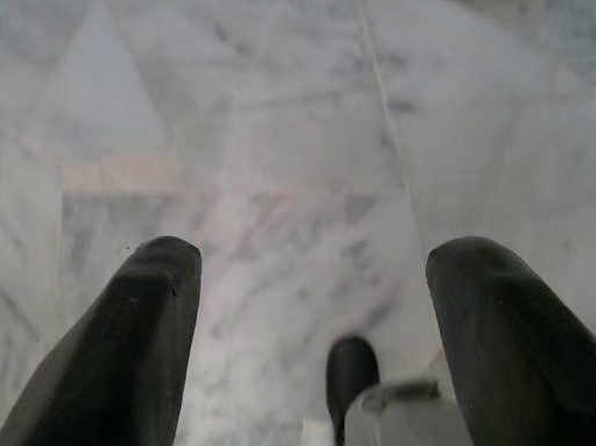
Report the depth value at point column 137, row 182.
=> 67.6 cm, roughly.
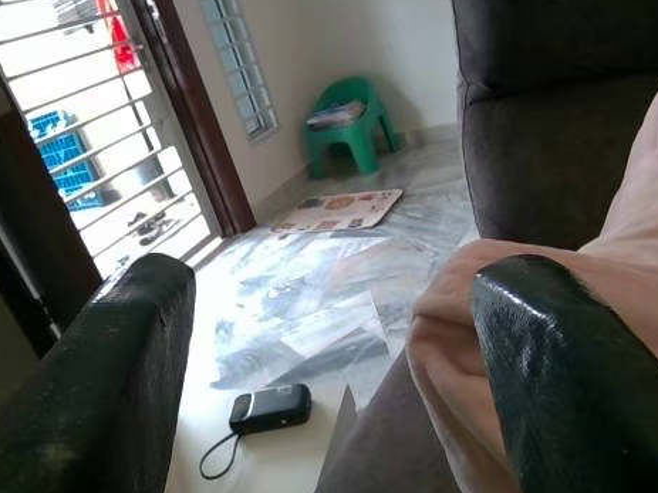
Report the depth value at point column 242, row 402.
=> 91.0 cm, roughly.
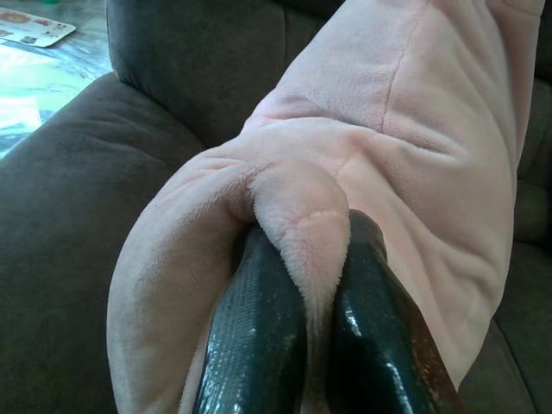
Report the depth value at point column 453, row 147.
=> 12.7 cm, roughly.
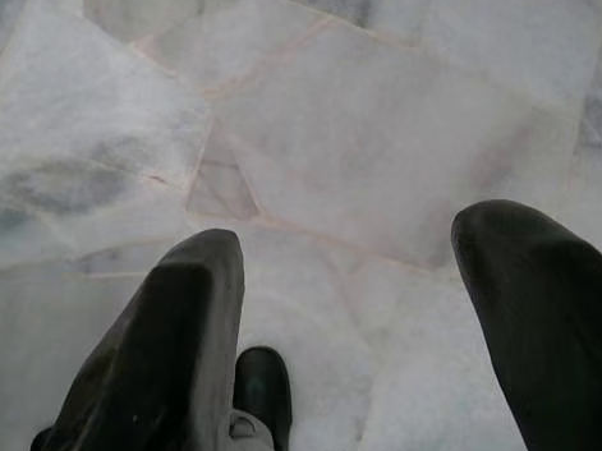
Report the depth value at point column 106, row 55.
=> 72.5 cm, roughly.
